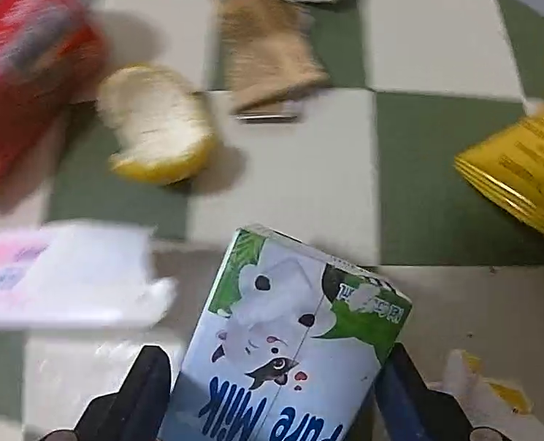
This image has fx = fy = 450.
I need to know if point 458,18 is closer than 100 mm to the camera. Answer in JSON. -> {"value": false}
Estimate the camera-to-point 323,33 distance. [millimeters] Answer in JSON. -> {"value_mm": 202}
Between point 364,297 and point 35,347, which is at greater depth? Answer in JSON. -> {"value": "point 35,347"}
